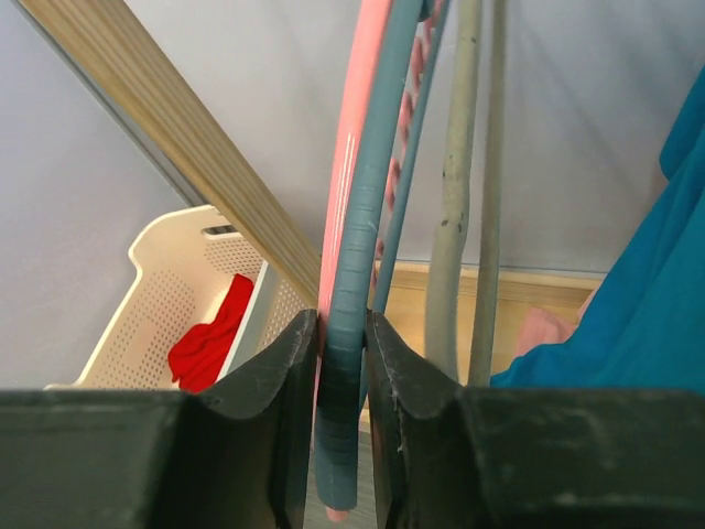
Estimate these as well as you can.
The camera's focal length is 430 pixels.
<question>Which side of the fingers is the spot at column 165, row 121 on, and how far over? Roughly is fine.</question>
<answer>0.12 m left</answer>
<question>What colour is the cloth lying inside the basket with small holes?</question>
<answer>The cloth in the basket is red.</answer>
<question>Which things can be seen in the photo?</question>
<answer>A dark two-fingered gripper, long tube-like items, a perforated basket, pieces of cloth, a wooden beam and a plain wall are in view.</answer>
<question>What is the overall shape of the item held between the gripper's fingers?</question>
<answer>It is long and thin, like a rod or tube.</answer>
<question>Tell me how much farther the gripper must advance to line up with the spot at column 165, row 121. Roughly is fine.</question>
<answer>0.19 m</answer>
